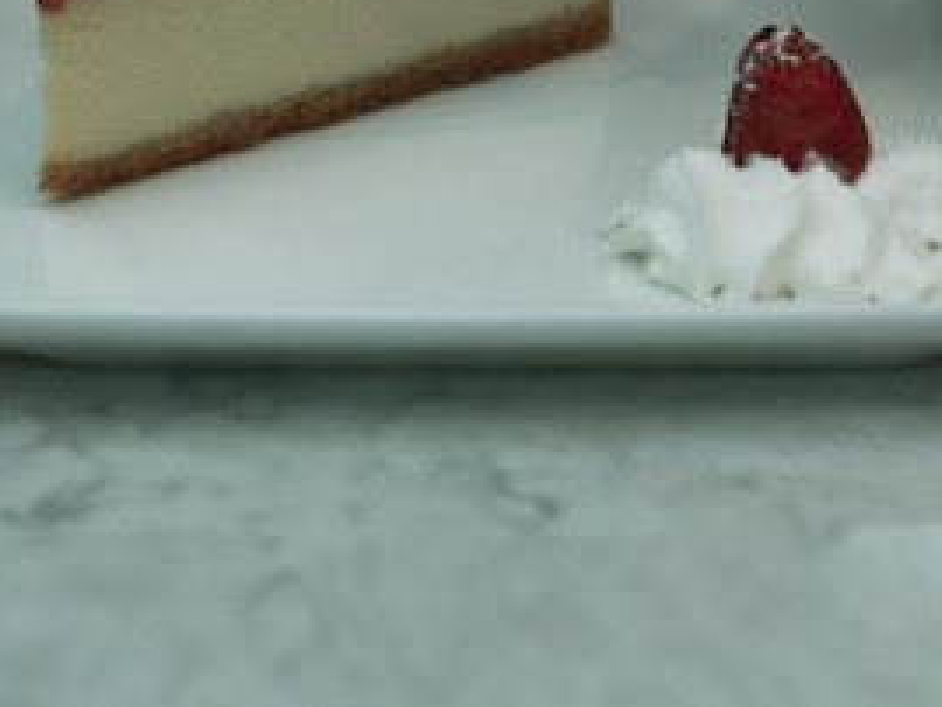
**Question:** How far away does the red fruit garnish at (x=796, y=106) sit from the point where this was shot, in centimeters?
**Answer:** 60.9

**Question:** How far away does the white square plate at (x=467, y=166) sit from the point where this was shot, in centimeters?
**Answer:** 63.3

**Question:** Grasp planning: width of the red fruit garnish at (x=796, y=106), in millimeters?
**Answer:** 24

